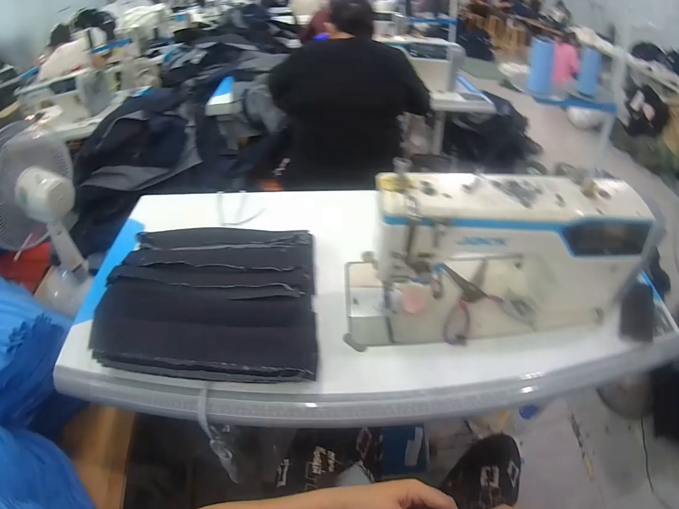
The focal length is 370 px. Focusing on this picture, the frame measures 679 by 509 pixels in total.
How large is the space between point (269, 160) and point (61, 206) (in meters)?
0.760

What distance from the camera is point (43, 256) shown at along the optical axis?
999 mm

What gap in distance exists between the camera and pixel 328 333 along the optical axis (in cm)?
57.5

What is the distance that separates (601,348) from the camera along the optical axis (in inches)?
20.78

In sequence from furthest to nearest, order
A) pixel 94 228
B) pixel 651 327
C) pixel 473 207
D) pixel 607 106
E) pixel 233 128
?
pixel 233 128 > pixel 94 228 > pixel 607 106 > pixel 651 327 > pixel 473 207

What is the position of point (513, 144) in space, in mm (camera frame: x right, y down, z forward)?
(1095, -672, 2085)

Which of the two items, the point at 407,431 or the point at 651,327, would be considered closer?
the point at 651,327

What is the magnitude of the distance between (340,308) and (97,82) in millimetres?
1400

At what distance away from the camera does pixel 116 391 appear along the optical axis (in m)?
0.472

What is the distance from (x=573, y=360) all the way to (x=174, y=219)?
835 mm

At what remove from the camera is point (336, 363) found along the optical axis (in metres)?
0.537

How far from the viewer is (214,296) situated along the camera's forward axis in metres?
0.519

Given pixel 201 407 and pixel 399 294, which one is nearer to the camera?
pixel 201 407

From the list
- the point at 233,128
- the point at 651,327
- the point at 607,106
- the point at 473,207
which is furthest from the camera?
the point at 233,128

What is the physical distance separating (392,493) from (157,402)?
0.357m

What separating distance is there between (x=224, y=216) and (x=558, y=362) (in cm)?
71.5

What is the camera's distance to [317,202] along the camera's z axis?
0.826 metres

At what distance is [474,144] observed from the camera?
2.139m

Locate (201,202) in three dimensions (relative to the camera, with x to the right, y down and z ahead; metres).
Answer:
(-0.316, -0.115, 0.808)

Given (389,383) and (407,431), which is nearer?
(389,383)

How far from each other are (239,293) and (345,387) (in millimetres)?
203

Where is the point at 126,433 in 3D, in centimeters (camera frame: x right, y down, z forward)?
(-44.8, 39.2, 63.2)

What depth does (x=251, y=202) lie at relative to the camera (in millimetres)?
819
